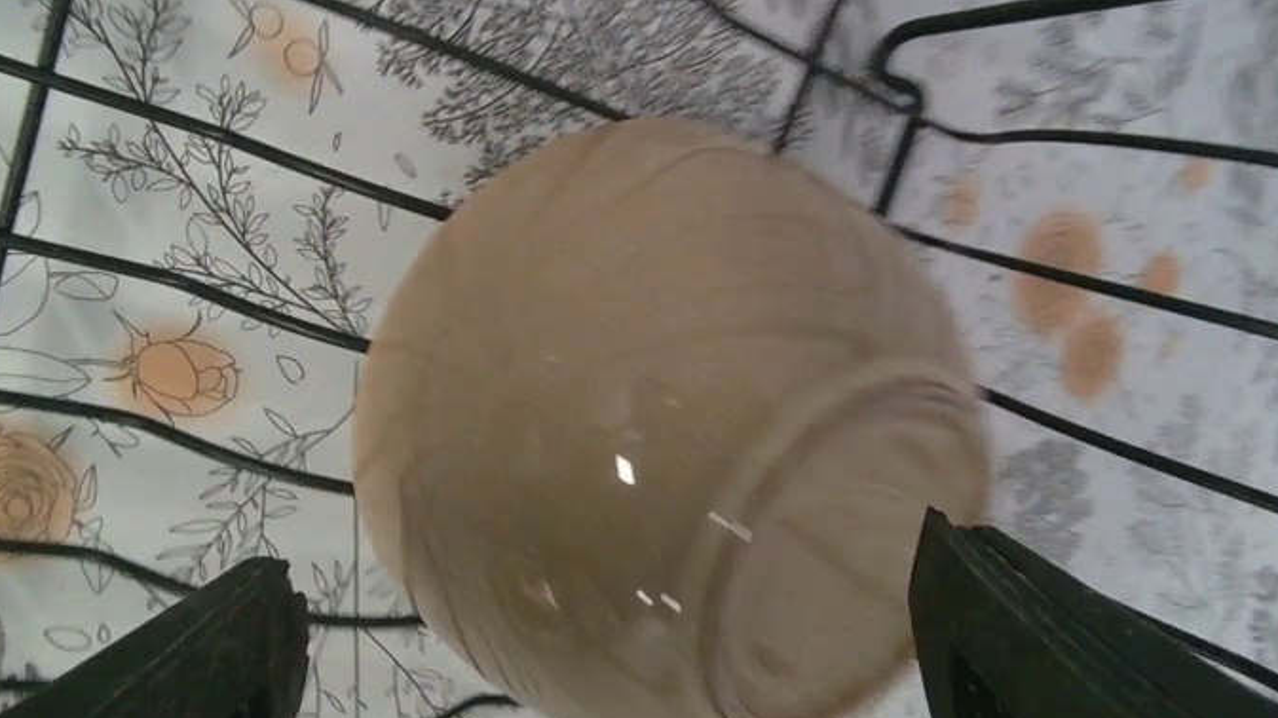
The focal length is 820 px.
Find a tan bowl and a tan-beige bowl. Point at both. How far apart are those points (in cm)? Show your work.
Tan bowl: pixel (604, 606), depth ≈ 10.9 cm
Tan-beige bowl: pixel (673, 434), depth ≈ 10.5 cm
Offset across the image ≈ 2.5 cm
Depth offset = 10.9 - 10.5 = 0.4 cm
Distance = √(offset across the image² + depth offset²) = √(2.5² + 0.4²) = 2.5 cm
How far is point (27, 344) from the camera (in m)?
0.150
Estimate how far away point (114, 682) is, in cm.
6.2
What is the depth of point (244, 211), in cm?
15.9
